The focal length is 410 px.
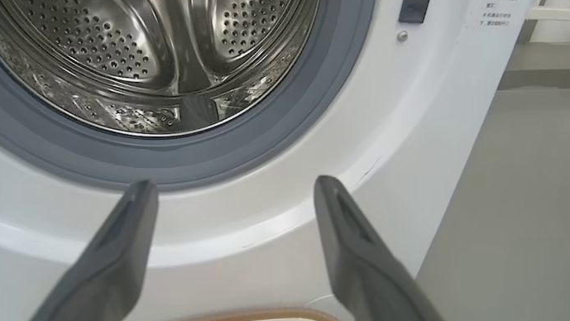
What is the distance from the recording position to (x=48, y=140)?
0.32m

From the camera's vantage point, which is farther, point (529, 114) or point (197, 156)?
point (529, 114)

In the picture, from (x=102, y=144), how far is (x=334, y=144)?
211 mm

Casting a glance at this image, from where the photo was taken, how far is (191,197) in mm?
385

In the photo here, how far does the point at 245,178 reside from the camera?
385 millimetres

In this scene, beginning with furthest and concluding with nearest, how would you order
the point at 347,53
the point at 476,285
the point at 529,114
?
the point at 529,114
the point at 476,285
the point at 347,53

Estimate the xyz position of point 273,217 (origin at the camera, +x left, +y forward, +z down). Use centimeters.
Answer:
(1.2, 41.8, 5.9)

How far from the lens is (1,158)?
0.31 m

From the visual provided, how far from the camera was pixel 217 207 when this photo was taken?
0.40m

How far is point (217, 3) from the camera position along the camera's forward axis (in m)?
0.62

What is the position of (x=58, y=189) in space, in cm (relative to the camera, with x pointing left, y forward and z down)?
(20.2, 34.2, 2.7)

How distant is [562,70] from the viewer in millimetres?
1424

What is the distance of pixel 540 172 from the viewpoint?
1078mm

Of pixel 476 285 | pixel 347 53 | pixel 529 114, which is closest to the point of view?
pixel 347 53

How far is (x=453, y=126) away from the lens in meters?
0.37

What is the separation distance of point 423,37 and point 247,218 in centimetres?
23.5

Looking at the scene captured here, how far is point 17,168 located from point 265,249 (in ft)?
0.80

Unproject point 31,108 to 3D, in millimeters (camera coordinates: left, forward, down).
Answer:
(213, 316, -43)

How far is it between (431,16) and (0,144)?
36.2 cm

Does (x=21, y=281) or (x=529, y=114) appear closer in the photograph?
(x=21, y=281)

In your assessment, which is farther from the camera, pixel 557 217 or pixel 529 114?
pixel 529 114

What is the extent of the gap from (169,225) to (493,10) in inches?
13.36
